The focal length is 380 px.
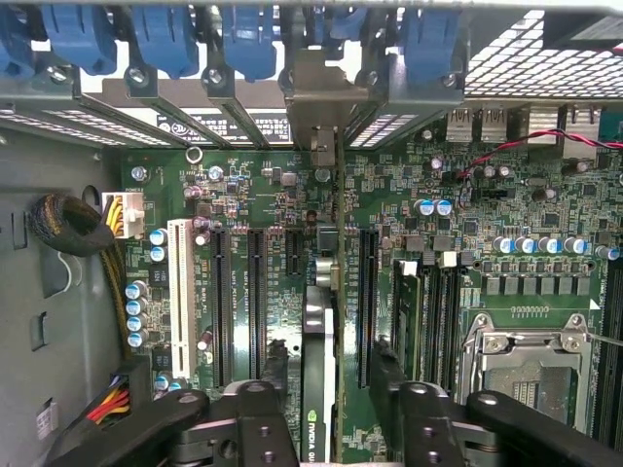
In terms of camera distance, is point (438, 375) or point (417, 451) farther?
point (438, 375)

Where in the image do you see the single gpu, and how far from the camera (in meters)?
[319,331], 0.137 meters

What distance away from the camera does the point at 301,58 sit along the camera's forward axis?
98 mm

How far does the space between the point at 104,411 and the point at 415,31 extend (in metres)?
0.20

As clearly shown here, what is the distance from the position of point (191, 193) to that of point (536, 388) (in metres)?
0.23

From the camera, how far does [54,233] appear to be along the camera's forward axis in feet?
0.48

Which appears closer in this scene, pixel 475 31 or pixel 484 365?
pixel 475 31

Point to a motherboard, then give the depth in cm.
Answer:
(282, 195), 21.1 cm

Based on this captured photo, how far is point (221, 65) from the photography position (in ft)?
0.32

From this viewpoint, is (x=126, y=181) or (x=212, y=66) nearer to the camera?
(x=212, y=66)

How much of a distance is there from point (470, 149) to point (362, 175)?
60 millimetres

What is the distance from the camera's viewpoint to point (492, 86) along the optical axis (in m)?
0.16

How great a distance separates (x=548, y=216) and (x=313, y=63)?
7.07 inches

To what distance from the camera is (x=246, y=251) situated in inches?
8.42

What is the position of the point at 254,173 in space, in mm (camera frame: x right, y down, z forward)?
(-31, -35, 210)

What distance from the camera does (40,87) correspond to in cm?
9.9

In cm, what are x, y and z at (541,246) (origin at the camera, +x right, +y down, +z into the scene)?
(13.0, 0.5, 21.4)

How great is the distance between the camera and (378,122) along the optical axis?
0.13 metres

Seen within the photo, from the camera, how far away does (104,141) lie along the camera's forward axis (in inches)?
7.04
